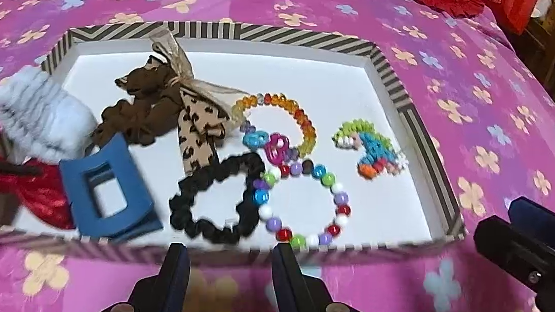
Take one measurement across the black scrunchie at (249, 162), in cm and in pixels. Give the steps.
Real span ≈ 4.7 cm
Edge pixels: (180, 191), (253, 200)
Apparent span = √((253 − 180)² + (200 − 191)²) = 74 px
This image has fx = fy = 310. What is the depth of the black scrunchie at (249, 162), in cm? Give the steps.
Depth = focal length × real span ÷ apparent span = 310 × 4.7 ÷ 74 = 19.7 cm
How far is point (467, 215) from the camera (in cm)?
21.2
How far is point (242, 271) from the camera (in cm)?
18.1
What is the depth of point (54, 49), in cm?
24.7
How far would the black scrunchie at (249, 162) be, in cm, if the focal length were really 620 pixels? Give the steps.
Depth = focal length × real span ÷ apparent span = 620 × 4.7 ÷ 74 = 39.4 cm
